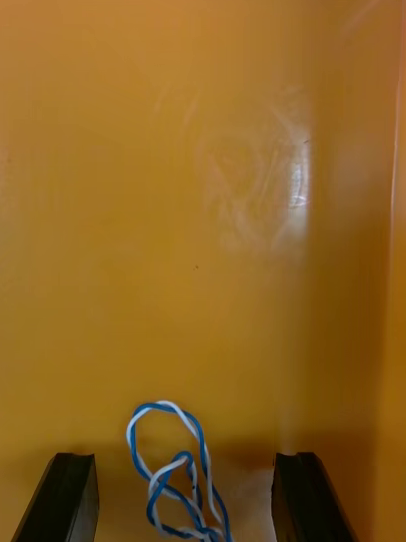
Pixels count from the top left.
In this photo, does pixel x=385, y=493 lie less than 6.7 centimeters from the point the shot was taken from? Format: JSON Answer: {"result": false}
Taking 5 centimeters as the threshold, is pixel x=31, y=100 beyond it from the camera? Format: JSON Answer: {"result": true}
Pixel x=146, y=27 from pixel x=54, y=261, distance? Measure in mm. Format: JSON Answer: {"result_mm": 62}
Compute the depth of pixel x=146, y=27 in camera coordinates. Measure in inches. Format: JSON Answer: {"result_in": 3.8}
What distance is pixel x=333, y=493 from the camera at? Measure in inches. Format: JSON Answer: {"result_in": 3.4}
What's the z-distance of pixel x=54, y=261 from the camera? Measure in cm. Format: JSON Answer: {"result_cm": 9.7}
